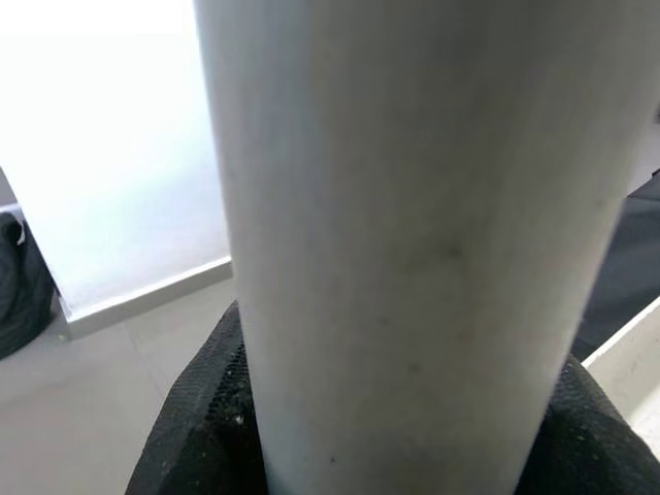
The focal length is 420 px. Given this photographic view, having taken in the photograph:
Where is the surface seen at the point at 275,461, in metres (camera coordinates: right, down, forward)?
(-0.009, 0.033, 0.062)

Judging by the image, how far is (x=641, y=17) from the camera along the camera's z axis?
43 millimetres

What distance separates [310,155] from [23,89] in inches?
38.55

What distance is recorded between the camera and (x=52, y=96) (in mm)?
805

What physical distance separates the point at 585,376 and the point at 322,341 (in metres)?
0.044

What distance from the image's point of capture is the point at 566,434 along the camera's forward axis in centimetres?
6.2

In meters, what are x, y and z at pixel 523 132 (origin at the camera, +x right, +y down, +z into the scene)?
(0.020, -0.012, 0.043)

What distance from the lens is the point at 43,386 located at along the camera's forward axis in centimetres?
84.4

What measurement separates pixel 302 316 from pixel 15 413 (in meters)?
1.020

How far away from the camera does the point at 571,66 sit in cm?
4.2

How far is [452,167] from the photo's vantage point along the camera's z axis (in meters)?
0.044

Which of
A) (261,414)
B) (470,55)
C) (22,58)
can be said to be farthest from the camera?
(22,58)

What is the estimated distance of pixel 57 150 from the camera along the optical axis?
84.9 cm

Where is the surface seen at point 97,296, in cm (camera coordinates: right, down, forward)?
(-60.0, 13.7, 104.4)

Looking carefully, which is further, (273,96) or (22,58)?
(22,58)

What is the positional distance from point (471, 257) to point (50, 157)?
1016 mm

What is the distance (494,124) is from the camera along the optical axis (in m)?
0.043

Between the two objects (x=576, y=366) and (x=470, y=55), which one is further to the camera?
(x=576, y=366)

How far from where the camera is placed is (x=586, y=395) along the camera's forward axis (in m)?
0.064

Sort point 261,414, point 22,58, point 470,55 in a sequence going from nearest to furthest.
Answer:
point 470,55, point 261,414, point 22,58

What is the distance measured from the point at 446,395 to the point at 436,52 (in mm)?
44

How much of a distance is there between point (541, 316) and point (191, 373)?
5.2 cm
